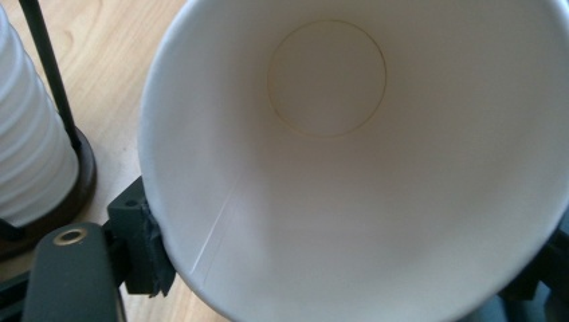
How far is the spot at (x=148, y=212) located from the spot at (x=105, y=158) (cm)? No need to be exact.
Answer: Approximately 18 cm.
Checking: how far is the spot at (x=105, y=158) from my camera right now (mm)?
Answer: It's roughly 212 mm from the lens.
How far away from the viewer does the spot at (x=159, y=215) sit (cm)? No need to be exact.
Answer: About 6 cm from the camera.
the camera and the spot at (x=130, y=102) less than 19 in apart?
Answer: Yes
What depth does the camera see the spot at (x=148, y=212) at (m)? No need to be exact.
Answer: It's about 0.06 m away.
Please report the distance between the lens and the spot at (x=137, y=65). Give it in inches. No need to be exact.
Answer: About 11 in.
